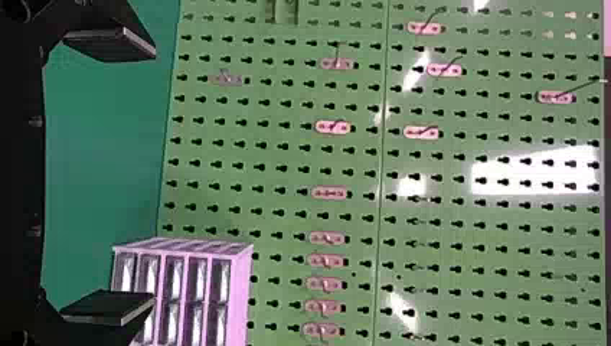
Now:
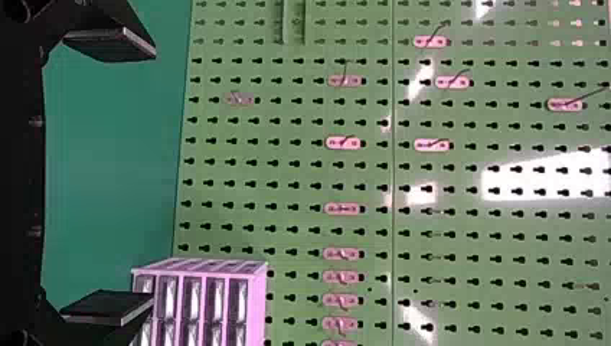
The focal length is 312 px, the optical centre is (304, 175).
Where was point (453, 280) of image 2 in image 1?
[436, 267]
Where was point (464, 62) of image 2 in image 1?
[458, 50]
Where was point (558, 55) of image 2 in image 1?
[551, 47]
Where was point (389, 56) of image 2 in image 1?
[383, 41]
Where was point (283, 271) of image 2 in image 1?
[268, 254]
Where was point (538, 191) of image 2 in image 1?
[523, 182]
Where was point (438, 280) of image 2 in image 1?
[422, 267]
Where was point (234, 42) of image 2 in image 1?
[224, 19]
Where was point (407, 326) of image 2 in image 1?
[389, 311]
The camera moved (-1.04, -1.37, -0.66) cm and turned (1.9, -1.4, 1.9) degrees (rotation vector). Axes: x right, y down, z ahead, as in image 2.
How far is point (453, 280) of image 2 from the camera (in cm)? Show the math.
Same point in image 1: (436, 267)
Lens distortion: small
Without the rotation = (436, 267) rotated by (-1.9, 1.4, -1.9) degrees = (450, 275)
Shift in y = 275 - 280 = -5 px, too small to triangulate
Depth: about 70.2 cm
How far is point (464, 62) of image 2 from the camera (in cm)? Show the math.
Same point in image 1: (458, 50)
Lens distortion: small
Without the rotation = (458, 50) rotated by (-1.9, 1.4, -1.9) degrees = (461, 55)
Shift in y = 55 - 62 = -7 px, too small to triangulate
Depth: about 73.7 cm
